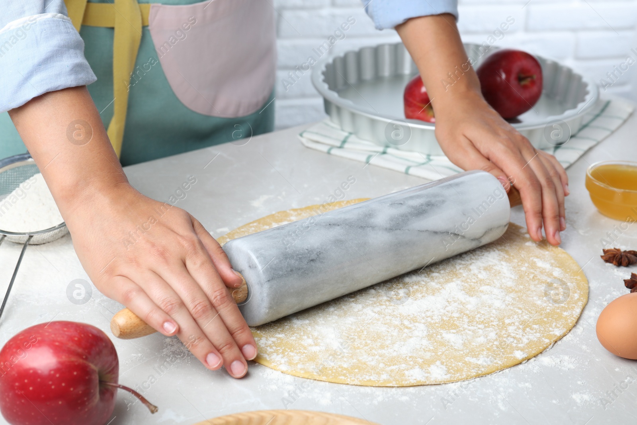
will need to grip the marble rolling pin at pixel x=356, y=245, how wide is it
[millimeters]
68
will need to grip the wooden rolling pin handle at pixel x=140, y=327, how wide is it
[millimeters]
25
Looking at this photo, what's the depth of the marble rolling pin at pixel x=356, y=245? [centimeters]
72.7
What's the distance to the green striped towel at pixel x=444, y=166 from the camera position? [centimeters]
97.8
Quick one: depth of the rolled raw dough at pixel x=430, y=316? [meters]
0.721
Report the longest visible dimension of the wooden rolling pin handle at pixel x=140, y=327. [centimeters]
10.7
